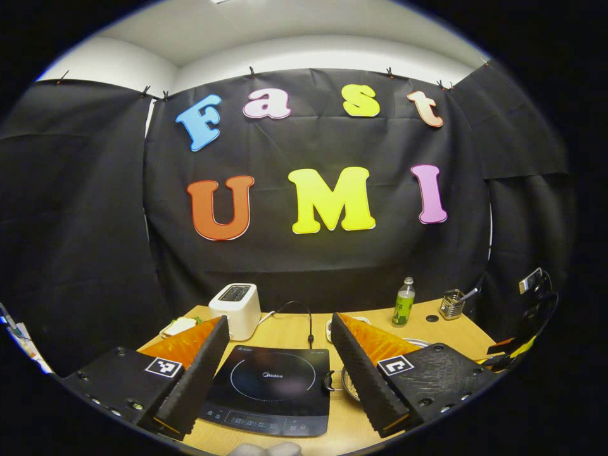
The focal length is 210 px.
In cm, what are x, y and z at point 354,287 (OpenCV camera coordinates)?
(21.5, 27.9, 79.8)

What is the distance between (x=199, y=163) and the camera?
78.0 centimetres

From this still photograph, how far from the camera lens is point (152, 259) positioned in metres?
0.747

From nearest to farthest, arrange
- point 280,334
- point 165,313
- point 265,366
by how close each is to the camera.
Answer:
1. point 265,366
2. point 280,334
3. point 165,313

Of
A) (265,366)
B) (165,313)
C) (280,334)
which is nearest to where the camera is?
(265,366)

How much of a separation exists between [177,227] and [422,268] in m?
1.126

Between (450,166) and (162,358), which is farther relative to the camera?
(450,166)

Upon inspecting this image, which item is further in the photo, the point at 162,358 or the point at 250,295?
the point at 250,295

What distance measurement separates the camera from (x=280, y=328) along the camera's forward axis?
628mm

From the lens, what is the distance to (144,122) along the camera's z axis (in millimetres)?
681

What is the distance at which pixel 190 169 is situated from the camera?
30.73 inches

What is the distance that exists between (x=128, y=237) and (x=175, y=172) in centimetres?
40.7

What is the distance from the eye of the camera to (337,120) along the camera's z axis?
2.520ft

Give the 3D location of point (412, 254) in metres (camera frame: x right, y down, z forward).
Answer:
(0.475, 0.126, 0.785)

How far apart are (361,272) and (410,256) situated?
0.761ft

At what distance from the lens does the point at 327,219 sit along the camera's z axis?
0.790 m

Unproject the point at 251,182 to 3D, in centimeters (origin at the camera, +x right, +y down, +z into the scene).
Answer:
(-20.9, -21.0, 78.2)

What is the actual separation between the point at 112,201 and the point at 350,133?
1.083 metres

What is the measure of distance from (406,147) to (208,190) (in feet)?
2.949

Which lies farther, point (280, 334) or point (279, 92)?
point (279, 92)

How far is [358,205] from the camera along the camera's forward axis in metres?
0.785

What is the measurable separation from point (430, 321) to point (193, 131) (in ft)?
4.466

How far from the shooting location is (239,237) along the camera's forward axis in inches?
31.17
